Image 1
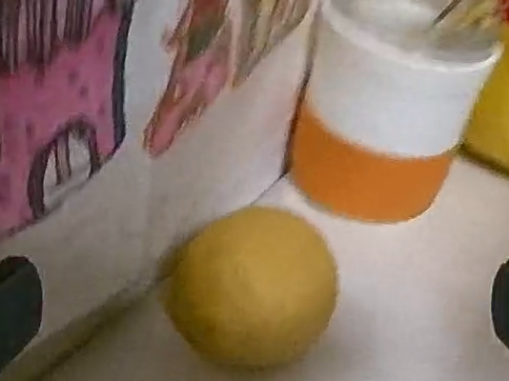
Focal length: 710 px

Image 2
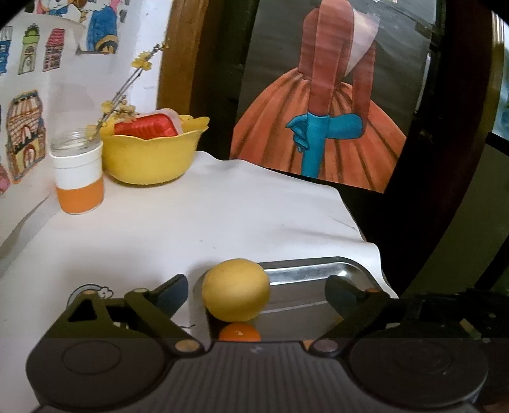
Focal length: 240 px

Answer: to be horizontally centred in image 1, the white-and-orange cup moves left.
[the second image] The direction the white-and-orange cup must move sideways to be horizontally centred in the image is right.
